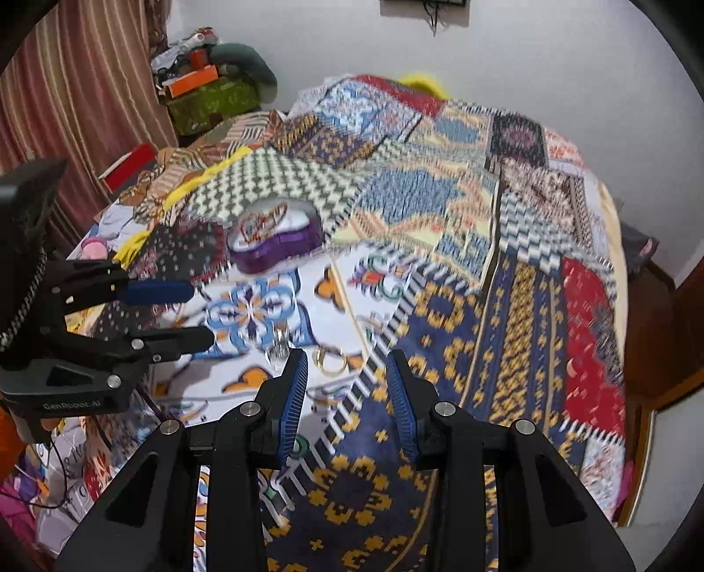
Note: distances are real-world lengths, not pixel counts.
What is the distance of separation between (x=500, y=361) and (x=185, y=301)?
0.239 meters

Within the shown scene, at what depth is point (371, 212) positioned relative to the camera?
304 millimetres

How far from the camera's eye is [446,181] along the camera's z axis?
1.066ft

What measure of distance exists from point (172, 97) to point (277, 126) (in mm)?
824

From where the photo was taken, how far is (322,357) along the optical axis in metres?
0.172

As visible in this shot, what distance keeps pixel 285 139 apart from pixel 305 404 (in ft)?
1.527

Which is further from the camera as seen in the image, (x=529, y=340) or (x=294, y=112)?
(x=294, y=112)

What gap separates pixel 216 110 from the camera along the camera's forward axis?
1176mm

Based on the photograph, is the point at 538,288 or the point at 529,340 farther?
the point at 538,288

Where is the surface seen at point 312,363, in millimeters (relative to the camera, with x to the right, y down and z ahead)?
(-20, 46, 170)

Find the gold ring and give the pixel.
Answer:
(330, 359)

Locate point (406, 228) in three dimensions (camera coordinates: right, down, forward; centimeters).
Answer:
(6.2, -6.1, 25.9)

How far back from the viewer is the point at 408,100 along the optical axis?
556 mm

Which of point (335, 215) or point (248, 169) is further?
point (248, 169)

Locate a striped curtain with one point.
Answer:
(66, 88)

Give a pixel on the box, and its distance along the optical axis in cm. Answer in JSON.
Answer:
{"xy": [275, 242], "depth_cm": 25.7}

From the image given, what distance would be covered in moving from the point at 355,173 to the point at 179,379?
347 mm

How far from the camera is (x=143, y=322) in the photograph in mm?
229

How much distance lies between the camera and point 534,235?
0.884 ft

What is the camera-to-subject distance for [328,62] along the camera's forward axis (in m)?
1.091
